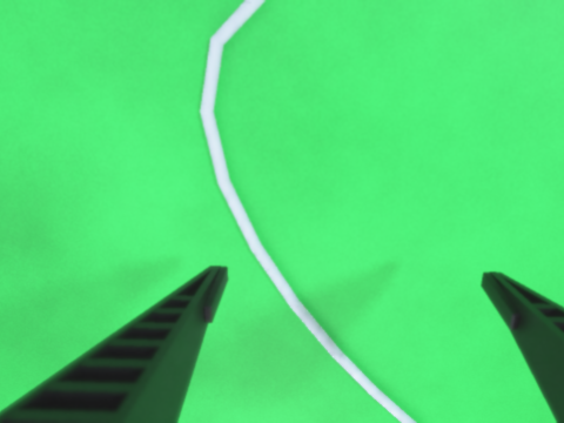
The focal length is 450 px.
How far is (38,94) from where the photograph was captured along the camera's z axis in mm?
131

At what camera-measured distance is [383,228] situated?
0.454ft

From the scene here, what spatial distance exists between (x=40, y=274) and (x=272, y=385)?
0.088m

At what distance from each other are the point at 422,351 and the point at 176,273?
0.292 feet

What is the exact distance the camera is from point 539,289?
0.467 feet

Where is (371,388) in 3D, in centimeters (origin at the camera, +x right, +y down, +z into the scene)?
(3.2, 6.3, 15.8)

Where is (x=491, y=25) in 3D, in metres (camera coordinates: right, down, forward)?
(0.055, -0.049, 0.115)

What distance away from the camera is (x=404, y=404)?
0.164m

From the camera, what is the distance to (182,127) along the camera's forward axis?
0.131 metres

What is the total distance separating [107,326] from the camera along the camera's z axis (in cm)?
16.0

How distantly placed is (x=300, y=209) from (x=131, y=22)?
6.9 cm

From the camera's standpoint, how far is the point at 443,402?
163 mm

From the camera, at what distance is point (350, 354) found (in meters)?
0.157

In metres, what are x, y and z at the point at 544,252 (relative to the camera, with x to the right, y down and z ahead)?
(0.084, 0.013, 0.137)

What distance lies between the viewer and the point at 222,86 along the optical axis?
4.97 inches
